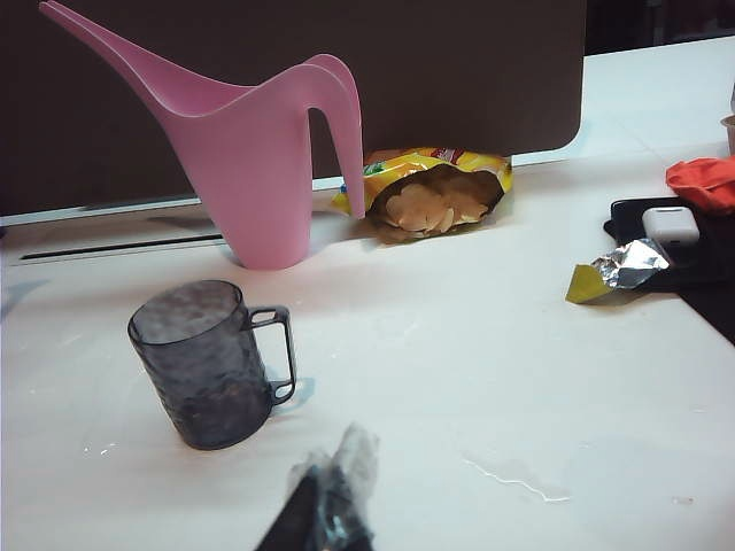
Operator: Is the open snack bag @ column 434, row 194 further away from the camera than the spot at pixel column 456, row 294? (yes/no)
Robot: yes
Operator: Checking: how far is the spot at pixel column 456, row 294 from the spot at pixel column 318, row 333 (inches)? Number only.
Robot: 5.4
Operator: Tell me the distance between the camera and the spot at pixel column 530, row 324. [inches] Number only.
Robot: 17.5
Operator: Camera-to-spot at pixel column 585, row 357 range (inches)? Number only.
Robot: 15.8
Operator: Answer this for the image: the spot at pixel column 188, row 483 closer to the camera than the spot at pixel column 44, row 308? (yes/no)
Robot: yes
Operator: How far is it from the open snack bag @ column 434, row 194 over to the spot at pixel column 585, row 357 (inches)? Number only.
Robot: 11.7
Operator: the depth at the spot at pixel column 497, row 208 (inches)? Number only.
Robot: 25.8
